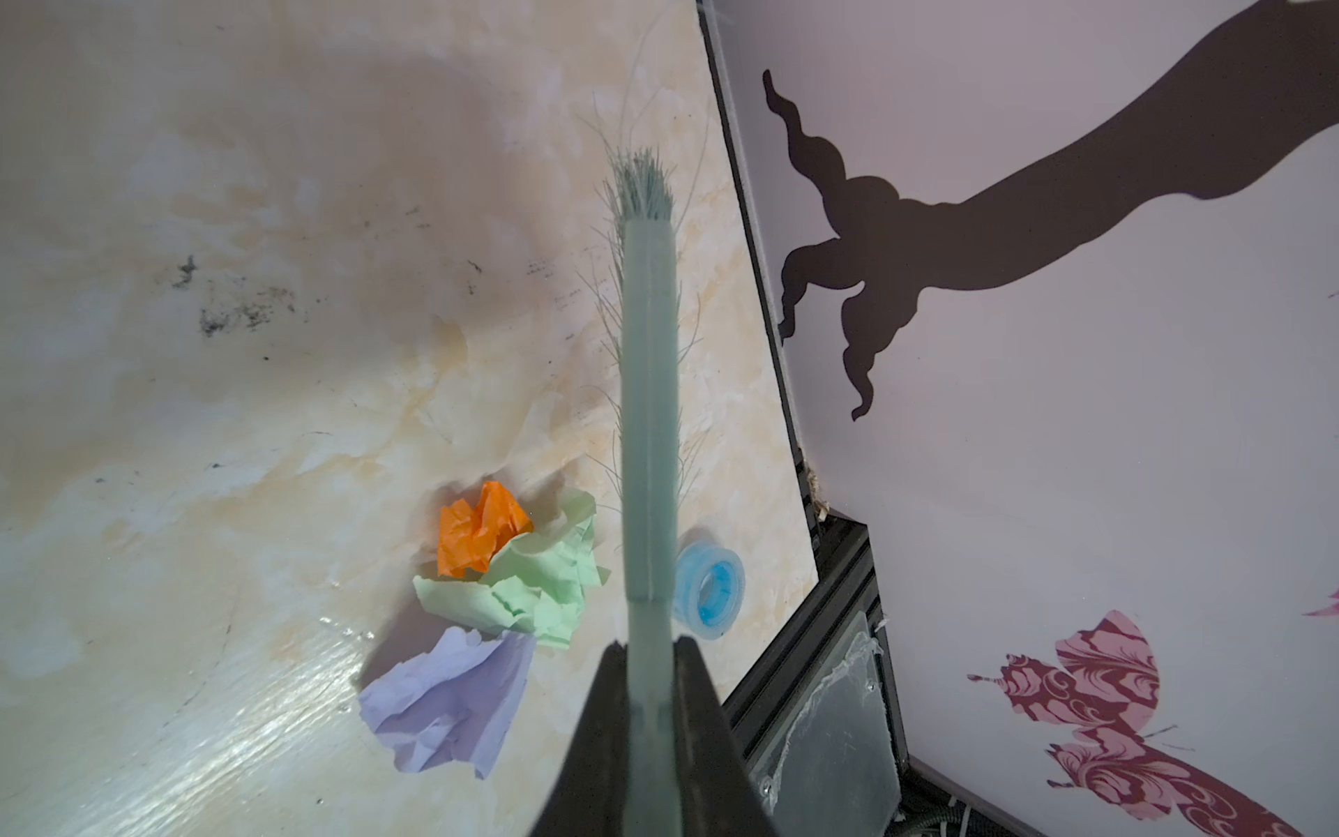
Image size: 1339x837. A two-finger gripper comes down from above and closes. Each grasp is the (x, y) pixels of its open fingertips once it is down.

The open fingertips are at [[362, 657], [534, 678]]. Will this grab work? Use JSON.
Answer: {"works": true}

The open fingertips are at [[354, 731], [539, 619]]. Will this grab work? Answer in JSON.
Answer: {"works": false, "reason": "finger_hits_object"}

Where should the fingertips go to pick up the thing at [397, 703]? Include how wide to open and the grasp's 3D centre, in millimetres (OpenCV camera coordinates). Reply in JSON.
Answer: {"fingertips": [[376, 629], [539, 672]], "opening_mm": 75, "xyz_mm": [-75, 99, 193]}

